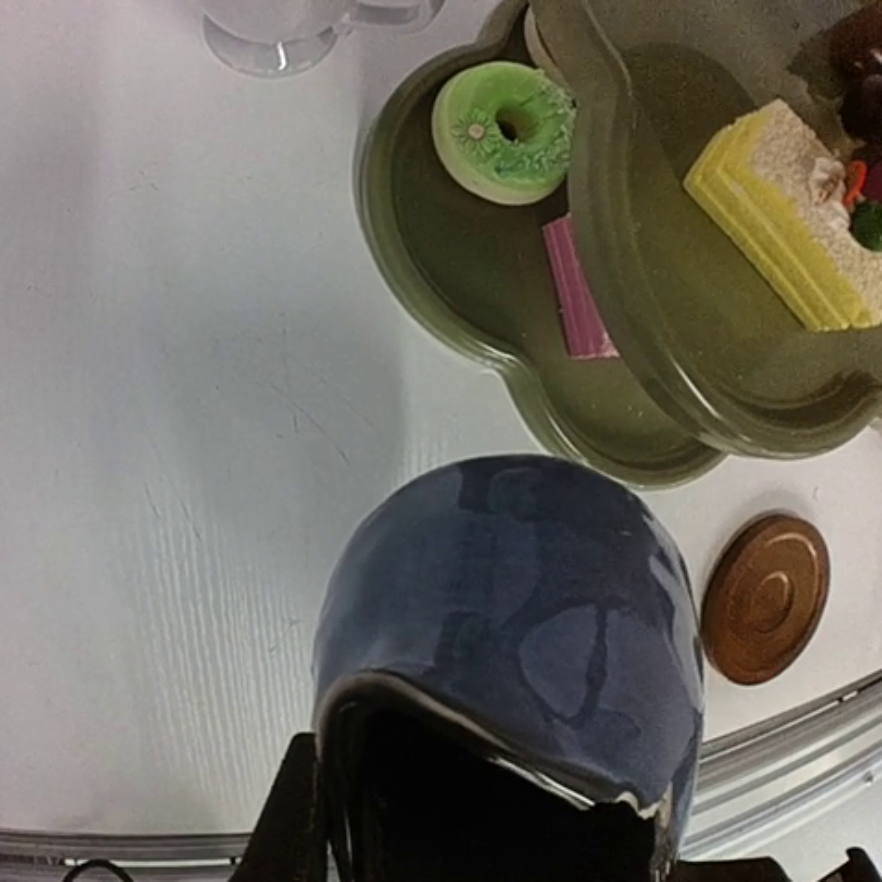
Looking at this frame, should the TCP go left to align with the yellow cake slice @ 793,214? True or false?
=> False.
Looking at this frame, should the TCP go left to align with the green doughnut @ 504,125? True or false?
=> False.
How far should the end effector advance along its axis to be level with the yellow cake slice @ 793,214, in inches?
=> Approx. 3.1 inches.
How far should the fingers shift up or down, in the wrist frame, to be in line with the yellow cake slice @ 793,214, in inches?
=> 3.3 inches up.
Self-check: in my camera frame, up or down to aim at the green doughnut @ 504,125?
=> Up.
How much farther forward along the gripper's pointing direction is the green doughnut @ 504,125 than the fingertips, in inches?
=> Approx. 9.0 inches.
